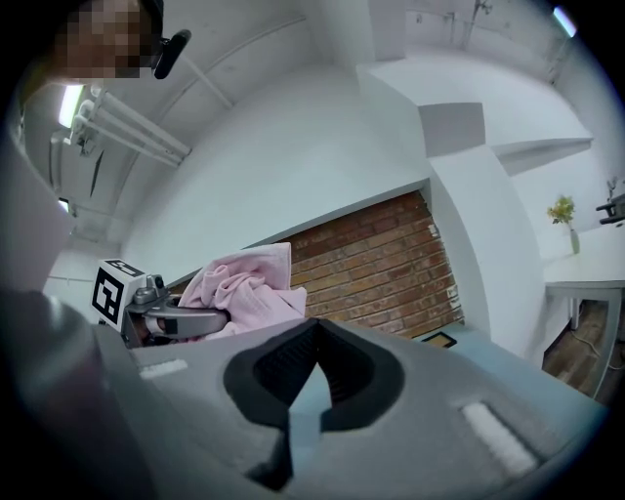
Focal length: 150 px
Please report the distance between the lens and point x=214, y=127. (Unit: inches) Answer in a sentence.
From where the picture was taken, point x=214, y=127 is about 43.9 in away.
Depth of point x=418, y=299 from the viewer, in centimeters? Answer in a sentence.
The range from the camera to point x=418, y=299 is 58.6 cm.
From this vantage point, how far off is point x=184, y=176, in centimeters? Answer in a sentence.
The camera sees point x=184, y=176 at a depth of 110.9 cm.
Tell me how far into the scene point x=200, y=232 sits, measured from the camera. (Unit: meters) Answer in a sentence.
Relative to the camera, point x=200, y=232 sits at a depth of 0.860 m.
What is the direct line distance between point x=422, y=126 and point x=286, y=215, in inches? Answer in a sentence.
The 3D distance between point x=422, y=126 and point x=286, y=215 comes to 27.1 in.
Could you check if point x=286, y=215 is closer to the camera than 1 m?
Yes
